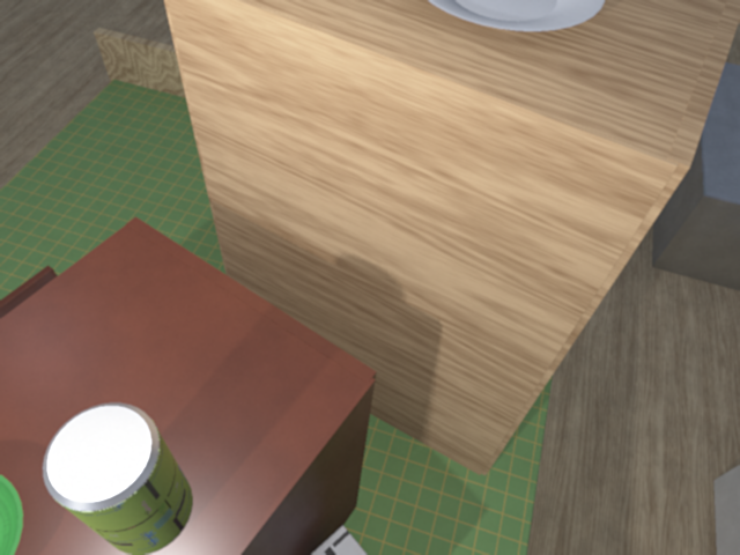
far object the can @ 119,478 vs the spot at 472,542:
the spot at 472,542
the spot at 446,428 camera distance:
82.2cm
measured depth of the spot at 468,436:
80.5cm
distance from camera to the spot at 544,211:
46.6cm
